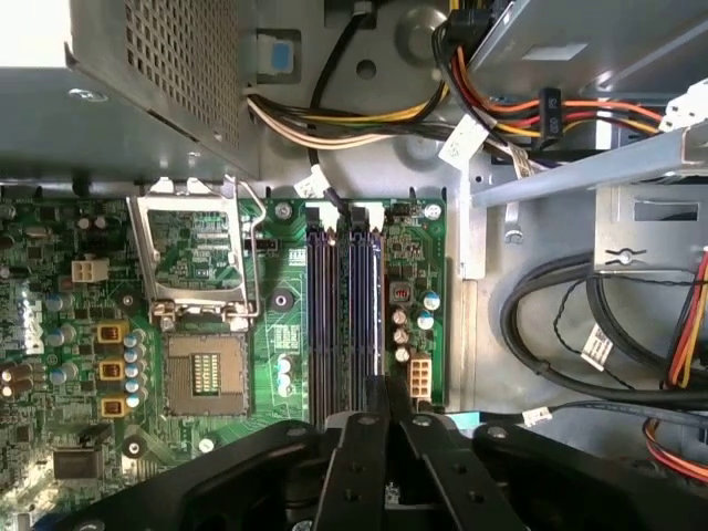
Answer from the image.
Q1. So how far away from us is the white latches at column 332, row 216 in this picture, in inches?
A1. 7.7 in

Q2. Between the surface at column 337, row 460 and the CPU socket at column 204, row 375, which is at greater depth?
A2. The CPU socket at column 204, row 375

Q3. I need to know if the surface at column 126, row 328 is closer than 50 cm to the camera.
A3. Yes

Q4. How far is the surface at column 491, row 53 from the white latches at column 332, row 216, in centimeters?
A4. 9.0 cm

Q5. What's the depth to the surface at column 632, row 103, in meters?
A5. 0.197 m

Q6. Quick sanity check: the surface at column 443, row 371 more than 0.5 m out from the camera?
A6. No

